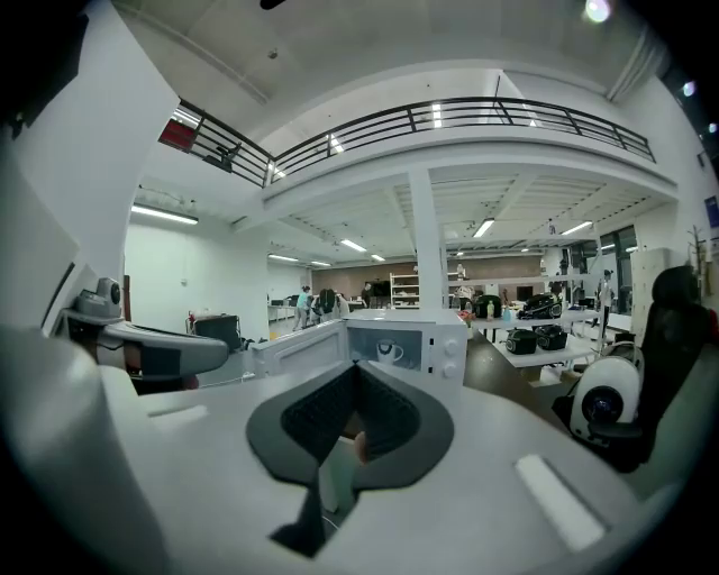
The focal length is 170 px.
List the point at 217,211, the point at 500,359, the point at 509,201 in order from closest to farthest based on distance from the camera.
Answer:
the point at 500,359
the point at 509,201
the point at 217,211

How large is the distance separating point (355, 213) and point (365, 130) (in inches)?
56.61

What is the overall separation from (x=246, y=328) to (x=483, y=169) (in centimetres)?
463.5

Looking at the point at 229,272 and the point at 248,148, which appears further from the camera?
the point at 229,272

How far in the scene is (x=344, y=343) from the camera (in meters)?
0.605

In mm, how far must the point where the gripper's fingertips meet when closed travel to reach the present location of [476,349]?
994

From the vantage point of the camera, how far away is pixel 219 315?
252.5 centimetres

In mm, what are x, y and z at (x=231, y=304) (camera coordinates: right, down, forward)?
(-2529, 439, 2918)

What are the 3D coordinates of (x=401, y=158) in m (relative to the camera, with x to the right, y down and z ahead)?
(0.455, -1.317, 1.536)

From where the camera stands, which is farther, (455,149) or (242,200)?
(242,200)

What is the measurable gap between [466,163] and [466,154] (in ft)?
0.371

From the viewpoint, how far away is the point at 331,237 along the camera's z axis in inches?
167.06

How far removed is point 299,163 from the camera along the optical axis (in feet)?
7.736

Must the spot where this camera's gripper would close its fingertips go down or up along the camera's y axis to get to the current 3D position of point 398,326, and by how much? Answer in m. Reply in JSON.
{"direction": "down", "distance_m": 0.090}

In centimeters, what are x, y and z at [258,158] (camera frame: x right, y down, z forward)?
(-175.4, -218.7, 233.6)

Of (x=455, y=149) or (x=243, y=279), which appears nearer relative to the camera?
(x=455, y=149)

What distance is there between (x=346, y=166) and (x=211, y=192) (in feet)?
5.975

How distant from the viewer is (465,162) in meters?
1.291

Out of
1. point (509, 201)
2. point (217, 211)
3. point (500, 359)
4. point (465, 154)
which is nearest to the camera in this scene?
point (500, 359)

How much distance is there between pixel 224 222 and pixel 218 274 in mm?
1033

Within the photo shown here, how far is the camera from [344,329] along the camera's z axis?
608mm

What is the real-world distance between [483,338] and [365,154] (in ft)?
6.645

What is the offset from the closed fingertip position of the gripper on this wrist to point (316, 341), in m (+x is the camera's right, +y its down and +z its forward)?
(-0.116, 0.118, 0.361)

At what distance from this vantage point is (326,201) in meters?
2.126

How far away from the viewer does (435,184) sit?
2076 mm

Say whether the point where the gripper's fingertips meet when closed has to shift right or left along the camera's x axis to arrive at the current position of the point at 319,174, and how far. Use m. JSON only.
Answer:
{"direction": "left", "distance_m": 0.481}

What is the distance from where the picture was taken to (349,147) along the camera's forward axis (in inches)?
80.57
